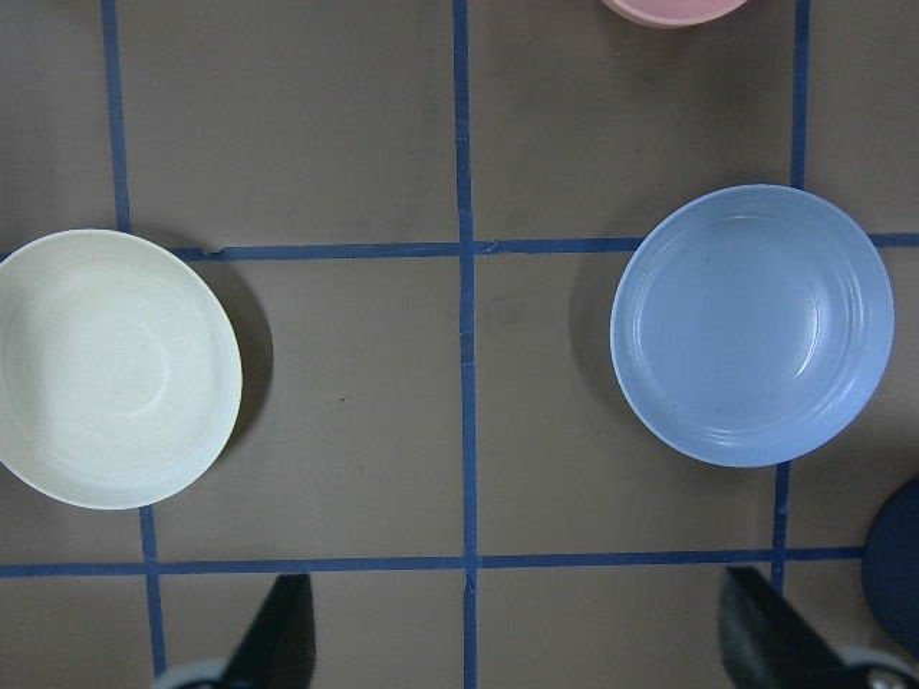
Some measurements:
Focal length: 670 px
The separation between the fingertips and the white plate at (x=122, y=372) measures 16.7 inches.
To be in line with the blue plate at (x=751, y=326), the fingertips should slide 7.8 inches to the right.
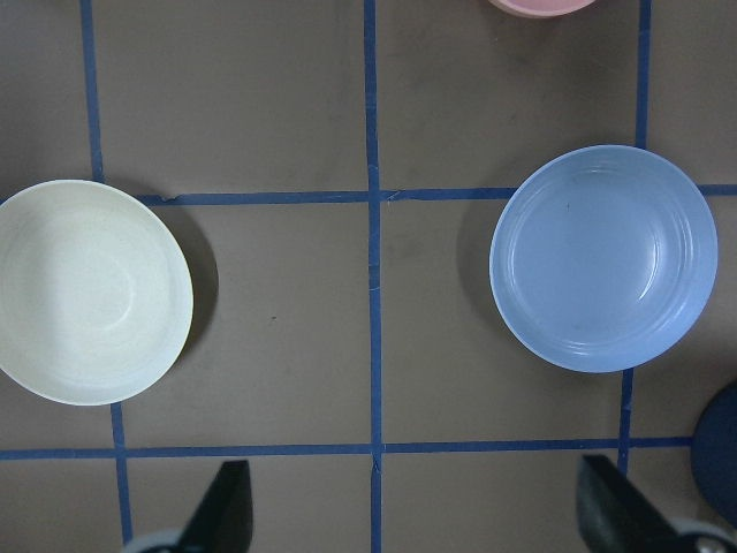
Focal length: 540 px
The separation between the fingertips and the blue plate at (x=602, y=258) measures 15.4 inches.
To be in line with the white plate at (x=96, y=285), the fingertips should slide 10.4 inches to the left.
